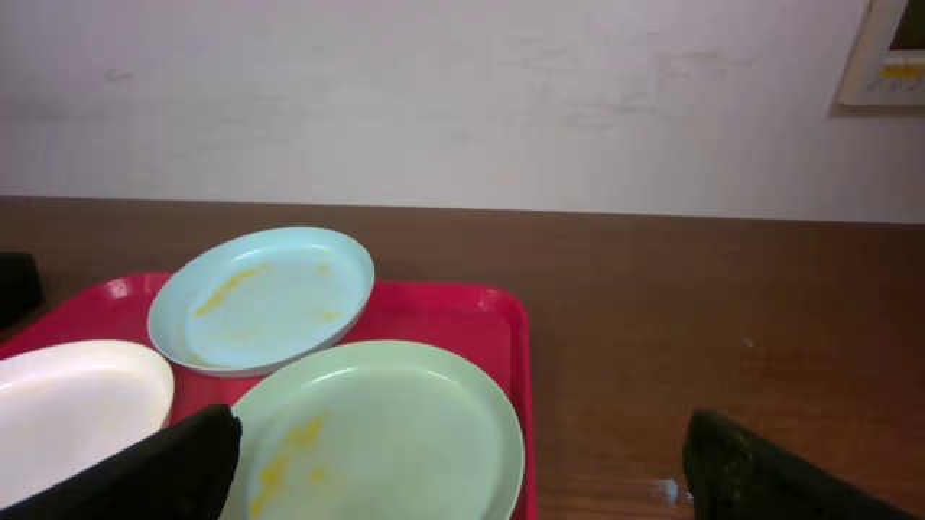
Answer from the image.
What left-right shift would put the TCP in line with the plate @ column 262, row 302? (Unit: centimetres) Roughly is fine. Don't use digits.
eighteen centimetres to the left
What's the distance between the gripper's fingertips and the tray @ column 460, row 317? (Unit: centimetres) Roughly is fine. Don't use digits.
thirty-two centimetres
